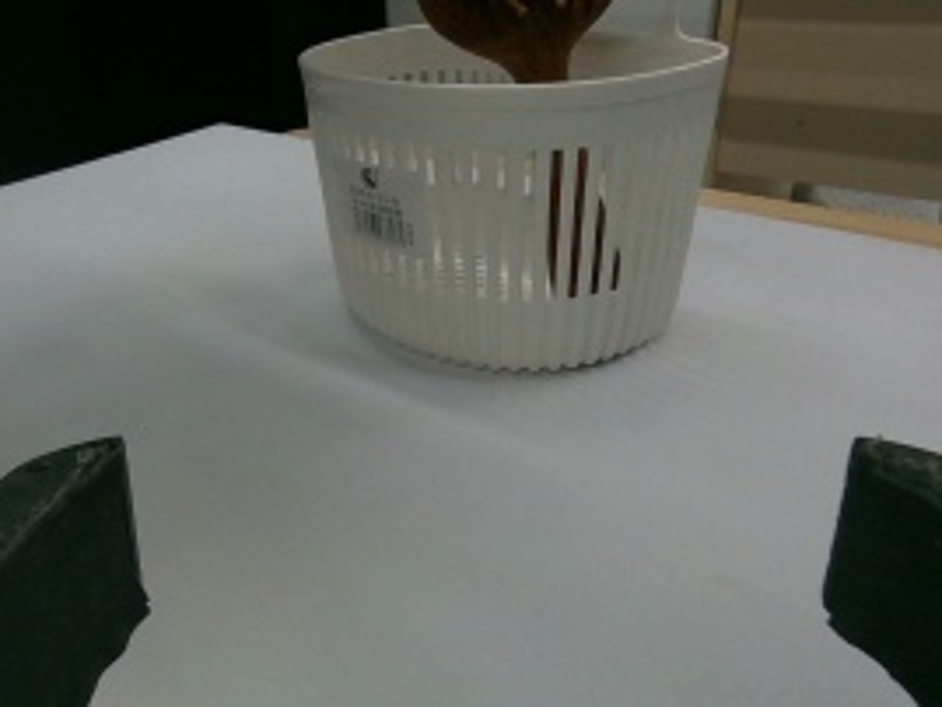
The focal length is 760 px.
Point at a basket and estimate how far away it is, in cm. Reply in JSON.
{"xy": [509, 190], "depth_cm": 24.0}
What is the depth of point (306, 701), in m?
0.170
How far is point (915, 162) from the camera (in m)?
1.219
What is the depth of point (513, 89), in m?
0.221
